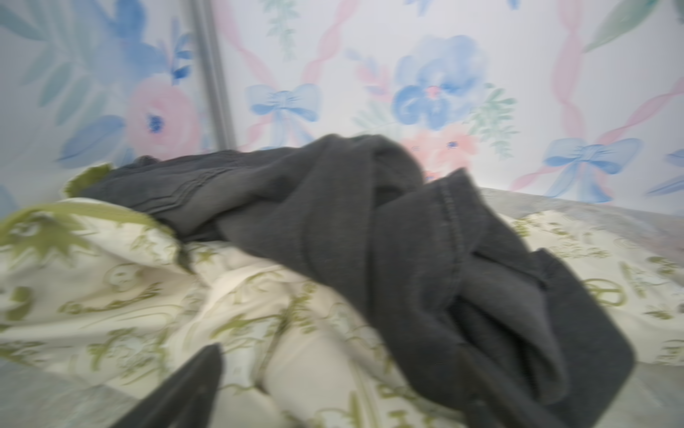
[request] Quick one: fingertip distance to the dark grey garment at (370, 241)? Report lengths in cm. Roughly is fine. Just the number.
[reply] 6
